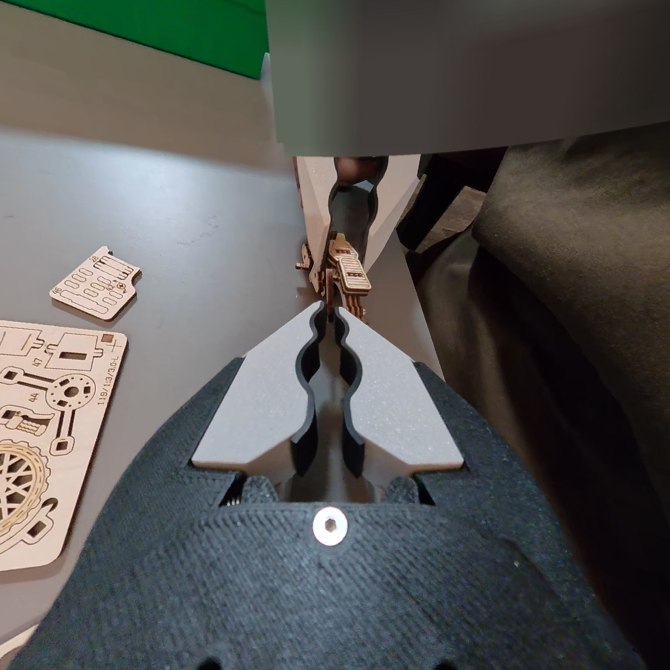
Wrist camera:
- What is the depth value of point 154,210?
- 17.7 cm or so.
- In this image, is point 536,345 over 40 cm away from the camera?
- nope
- From the camera, how far is point 594,458?
- Roughly 15.3 cm from the viewpoint.
- Tell me which of point 210,214 and point 550,285 is more distant from the lens.
- I'd go with point 210,214.
